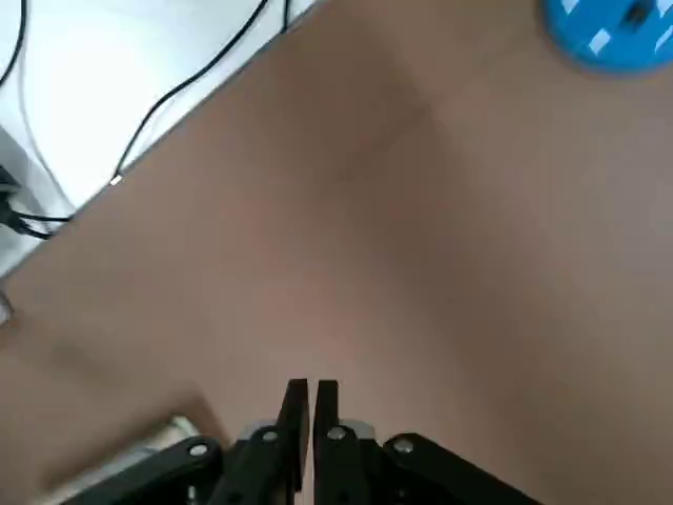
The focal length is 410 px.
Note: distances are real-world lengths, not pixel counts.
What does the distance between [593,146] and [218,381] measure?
43.5 cm

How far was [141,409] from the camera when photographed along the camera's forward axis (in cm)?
46.3

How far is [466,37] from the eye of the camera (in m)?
0.36

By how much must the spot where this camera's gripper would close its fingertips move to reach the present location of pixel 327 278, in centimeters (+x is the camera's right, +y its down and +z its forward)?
(-0.2, -3.1, 25.3)

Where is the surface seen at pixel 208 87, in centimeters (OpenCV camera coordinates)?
(-12.9, -16.7, 40.6)

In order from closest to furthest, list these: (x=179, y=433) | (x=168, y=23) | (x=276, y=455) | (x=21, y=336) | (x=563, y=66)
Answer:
(x=276, y=455)
(x=563, y=66)
(x=168, y=23)
(x=179, y=433)
(x=21, y=336)

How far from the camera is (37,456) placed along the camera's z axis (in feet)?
1.62

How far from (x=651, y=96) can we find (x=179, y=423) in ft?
1.81

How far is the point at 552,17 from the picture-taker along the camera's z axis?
0.34 meters

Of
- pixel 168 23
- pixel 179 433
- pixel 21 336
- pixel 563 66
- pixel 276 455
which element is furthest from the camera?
pixel 21 336

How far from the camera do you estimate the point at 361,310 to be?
1.338 ft

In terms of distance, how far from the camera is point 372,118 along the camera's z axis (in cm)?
38.2

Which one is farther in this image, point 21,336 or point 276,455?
point 21,336

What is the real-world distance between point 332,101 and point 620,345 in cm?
35.2

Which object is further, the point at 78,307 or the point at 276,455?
the point at 78,307

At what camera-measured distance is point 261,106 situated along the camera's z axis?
0.40 metres

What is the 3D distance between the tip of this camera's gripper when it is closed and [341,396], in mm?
283

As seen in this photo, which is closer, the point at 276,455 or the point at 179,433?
the point at 276,455

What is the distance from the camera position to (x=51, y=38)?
16.75 inches

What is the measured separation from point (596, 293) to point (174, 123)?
0.44 m

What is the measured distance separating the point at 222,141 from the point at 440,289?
0.856ft

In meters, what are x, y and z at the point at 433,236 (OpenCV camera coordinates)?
(0.091, -0.017, 0.387)

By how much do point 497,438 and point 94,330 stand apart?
0.45 m

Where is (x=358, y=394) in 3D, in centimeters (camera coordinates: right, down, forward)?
(2.1, 14.4, 42.0)

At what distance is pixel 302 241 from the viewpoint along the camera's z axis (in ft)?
1.34

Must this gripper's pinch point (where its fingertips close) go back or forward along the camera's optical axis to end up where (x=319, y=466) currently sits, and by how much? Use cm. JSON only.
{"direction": "back", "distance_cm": 6.1}

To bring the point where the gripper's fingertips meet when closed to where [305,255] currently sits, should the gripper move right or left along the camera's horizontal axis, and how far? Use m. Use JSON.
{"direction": "left", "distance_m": 0.024}
